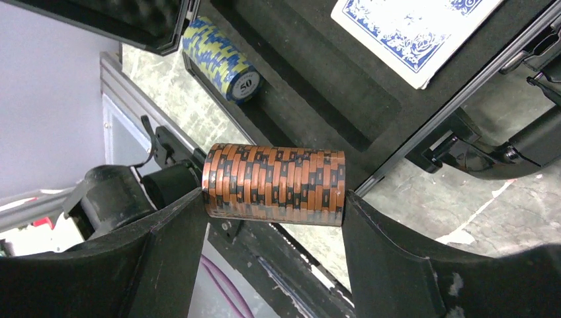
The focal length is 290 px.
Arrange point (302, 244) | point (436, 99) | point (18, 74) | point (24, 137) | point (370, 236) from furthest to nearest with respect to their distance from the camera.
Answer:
point (24, 137), point (18, 74), point (302, 244), point (436, 99), point (370, 236)

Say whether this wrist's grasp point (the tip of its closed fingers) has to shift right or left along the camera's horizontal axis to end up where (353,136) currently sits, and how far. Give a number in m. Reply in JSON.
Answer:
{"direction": "right", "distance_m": 0.052}

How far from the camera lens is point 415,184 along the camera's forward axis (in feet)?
0.724

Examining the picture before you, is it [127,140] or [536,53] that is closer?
[536,53]

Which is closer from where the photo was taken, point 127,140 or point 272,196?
point 272,196

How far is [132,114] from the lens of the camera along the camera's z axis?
19.28 inches

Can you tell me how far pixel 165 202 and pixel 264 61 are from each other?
0.754 ft

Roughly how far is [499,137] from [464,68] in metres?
0.071

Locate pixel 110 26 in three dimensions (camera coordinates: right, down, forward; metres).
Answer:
(-0.158, -0.118, 0.256)

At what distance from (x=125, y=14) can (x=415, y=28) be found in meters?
0.254

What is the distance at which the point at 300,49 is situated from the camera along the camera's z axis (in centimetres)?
21.5

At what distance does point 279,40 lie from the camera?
223 millimetres

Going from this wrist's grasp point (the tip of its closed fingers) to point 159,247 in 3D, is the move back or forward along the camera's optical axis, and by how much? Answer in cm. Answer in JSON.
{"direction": "back", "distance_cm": 7.6}

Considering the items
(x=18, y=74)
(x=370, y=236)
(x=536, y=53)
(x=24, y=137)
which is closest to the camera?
(x=370, y=236)

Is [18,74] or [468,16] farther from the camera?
[18,74]

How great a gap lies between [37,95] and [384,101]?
1.840 ft

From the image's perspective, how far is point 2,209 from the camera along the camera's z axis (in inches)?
20.66

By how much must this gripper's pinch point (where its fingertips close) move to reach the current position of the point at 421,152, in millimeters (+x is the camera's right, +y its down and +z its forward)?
(83, -21, 13)

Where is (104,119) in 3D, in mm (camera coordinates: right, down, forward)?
(-358, -75, 564)

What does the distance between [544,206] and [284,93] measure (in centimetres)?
18.0

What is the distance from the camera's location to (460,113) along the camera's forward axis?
0.150 m

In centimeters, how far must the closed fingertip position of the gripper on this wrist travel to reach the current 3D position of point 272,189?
1.6

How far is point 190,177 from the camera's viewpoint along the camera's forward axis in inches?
15.19

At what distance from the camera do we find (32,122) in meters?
0.491

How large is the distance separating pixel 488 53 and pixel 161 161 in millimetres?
429

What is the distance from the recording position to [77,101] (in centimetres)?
52.4

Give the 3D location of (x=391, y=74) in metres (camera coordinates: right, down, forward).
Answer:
(0.058, -0.046, 0.158)
